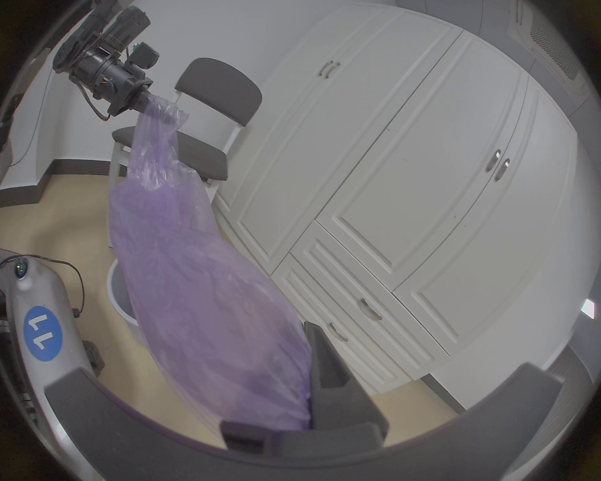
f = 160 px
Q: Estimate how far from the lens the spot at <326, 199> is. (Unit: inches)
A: Estimated at 24.0 in.
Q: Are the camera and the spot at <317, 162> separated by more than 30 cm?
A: yes
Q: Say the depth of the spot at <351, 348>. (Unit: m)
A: 0.600 m.
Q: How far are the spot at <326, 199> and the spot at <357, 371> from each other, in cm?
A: About 77.0 cm apart.
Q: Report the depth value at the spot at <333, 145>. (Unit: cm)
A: It's about 57.4 cm away.
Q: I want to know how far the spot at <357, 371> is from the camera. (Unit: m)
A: 0.588 m or so.
